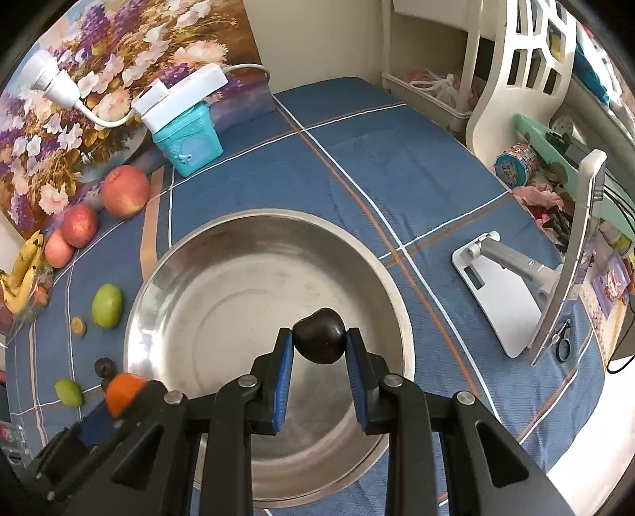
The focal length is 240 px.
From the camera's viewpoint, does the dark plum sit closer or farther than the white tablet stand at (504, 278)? closer
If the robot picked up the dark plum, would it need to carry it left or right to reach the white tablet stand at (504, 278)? right
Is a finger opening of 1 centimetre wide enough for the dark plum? nope
